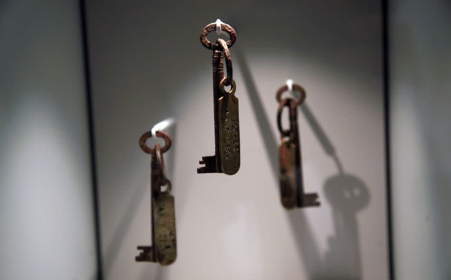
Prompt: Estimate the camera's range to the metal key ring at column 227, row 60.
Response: 0.260 meters

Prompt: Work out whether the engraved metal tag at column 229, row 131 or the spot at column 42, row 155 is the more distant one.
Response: the spot at column 42, row 155

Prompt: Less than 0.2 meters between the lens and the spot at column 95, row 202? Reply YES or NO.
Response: NO

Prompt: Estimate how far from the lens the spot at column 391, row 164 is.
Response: 0.379 meters

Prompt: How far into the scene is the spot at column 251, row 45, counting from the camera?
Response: 0.360 meters

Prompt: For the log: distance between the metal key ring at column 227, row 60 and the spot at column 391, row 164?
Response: 0.189 meters

